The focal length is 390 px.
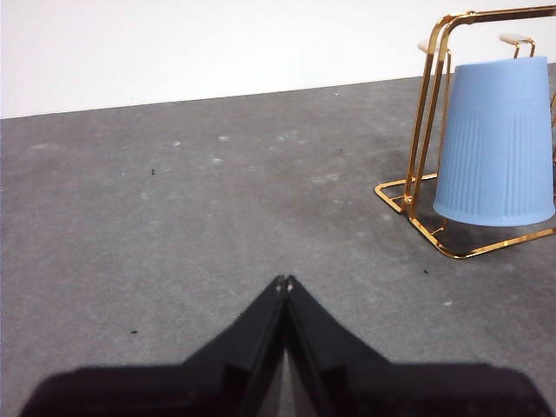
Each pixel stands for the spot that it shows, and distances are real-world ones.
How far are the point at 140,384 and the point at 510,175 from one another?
0.270m

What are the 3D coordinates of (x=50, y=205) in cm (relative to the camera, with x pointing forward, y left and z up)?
(39.8, 23.5, 0.4)

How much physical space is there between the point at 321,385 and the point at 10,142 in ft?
2.002

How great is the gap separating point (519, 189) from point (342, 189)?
17.7 centimetres

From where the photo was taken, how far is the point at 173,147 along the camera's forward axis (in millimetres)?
510

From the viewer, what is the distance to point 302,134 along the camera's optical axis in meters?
0.534

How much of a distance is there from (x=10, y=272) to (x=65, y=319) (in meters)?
0.083

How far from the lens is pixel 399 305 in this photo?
0.911ft

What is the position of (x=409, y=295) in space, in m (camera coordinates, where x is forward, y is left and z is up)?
(0.285, -0.090, -0.063)

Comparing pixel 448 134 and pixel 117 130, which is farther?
pixel 117 130

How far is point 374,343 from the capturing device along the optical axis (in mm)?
252

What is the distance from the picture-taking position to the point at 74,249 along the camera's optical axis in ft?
1.108

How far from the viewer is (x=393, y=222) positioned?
36.0cm

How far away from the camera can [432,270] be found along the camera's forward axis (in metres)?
0.307

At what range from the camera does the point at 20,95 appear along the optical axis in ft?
2.021

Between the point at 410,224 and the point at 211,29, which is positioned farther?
the point at 211,29

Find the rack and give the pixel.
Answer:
(427,114)
